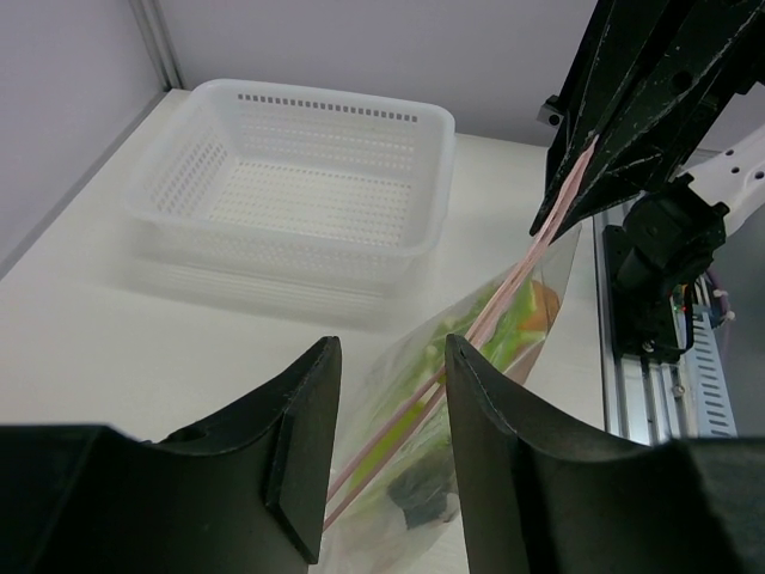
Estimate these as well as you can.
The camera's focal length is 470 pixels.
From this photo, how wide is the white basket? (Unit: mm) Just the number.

355

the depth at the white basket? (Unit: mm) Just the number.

669

